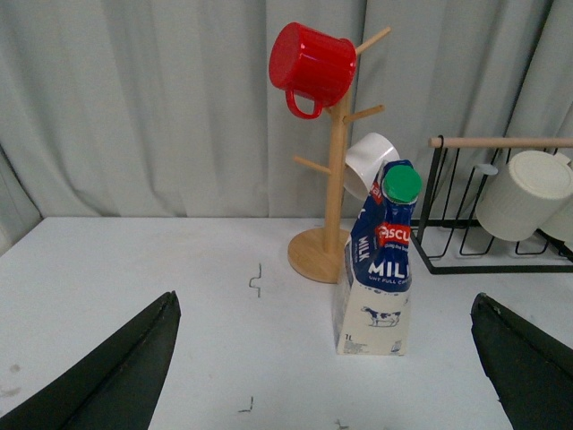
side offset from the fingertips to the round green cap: right by 8.8 cm
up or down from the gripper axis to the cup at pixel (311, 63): up
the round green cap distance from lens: 29.4 cm
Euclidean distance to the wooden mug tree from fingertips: 43.8 cm
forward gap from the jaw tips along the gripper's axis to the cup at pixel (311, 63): 30.5 cm
